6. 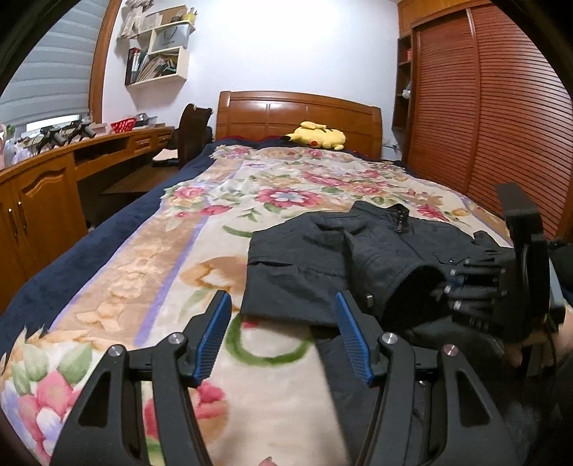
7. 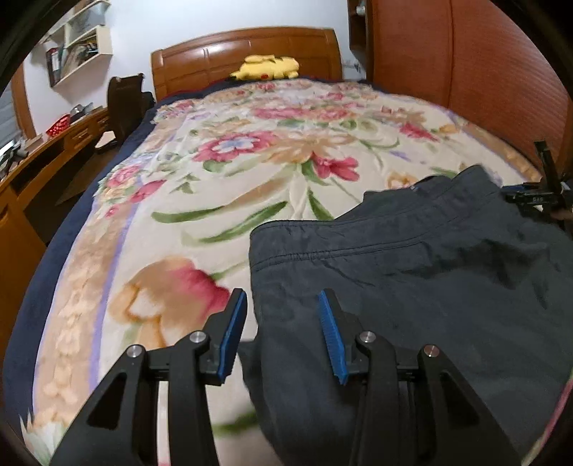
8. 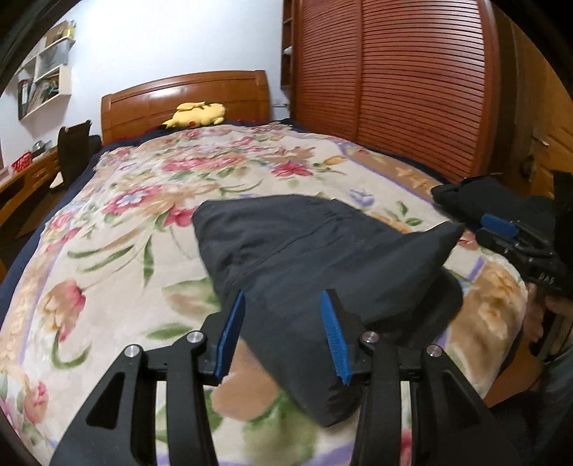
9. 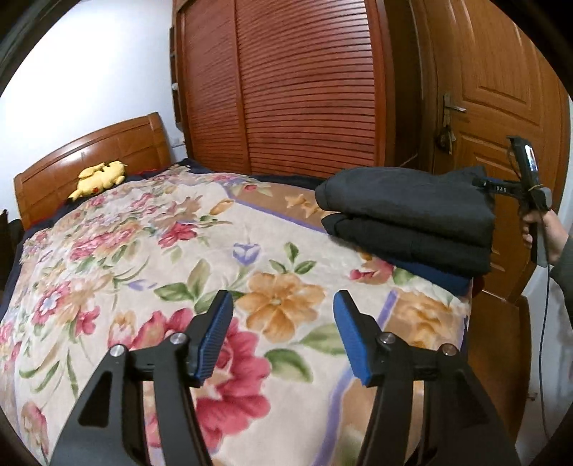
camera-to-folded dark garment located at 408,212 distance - 32.7 cm.
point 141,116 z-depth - 135.8 cm.
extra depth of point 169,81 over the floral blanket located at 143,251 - 83.7 cm.
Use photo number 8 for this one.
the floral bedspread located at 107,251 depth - 35.3 cm.
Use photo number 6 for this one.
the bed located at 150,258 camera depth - 34.1 cm.
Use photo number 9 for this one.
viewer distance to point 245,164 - 108.2 cm.
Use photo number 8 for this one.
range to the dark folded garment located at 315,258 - 23.2 cm.
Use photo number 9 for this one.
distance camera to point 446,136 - 75.0 cm.
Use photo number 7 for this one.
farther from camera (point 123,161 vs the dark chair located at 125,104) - The dark chair located at 125,104.
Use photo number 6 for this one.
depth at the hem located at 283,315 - 24.1 cm.
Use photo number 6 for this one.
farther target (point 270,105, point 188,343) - Point 270,105.
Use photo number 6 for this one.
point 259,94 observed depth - 156.2 cm.
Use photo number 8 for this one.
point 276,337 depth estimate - 17.4 cm.
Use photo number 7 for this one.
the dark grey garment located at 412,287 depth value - 15.6 cm.
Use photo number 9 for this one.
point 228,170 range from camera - 125.3 cm.
